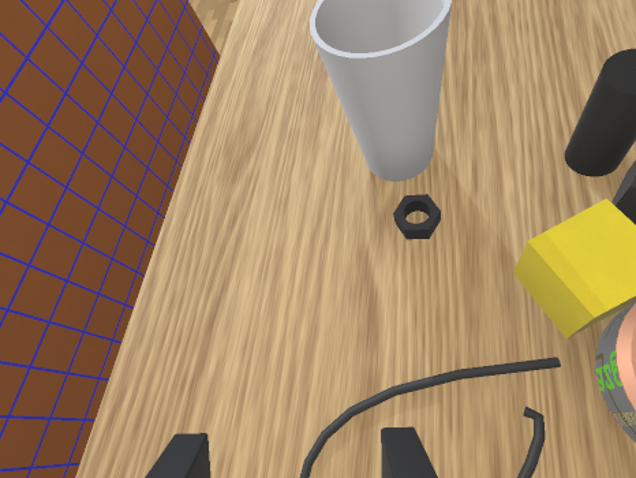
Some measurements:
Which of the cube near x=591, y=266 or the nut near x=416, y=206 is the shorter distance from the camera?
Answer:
The cube is closer.
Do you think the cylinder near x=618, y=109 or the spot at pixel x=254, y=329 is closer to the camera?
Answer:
The cylinder near x=618, y=109 is nearer the lens.
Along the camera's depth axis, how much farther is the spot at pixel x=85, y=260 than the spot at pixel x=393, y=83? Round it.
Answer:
The spot at pixel x=85, y=260 is farther by 0.32 m.
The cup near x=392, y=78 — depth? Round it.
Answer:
About 0.19 m from the camera.
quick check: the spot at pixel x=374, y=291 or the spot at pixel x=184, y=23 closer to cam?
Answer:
The closer one is the spot at pixel x=374, y=291.
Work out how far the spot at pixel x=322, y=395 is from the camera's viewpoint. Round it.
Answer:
Around 0.23 m.
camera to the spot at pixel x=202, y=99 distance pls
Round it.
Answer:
0.75 m.
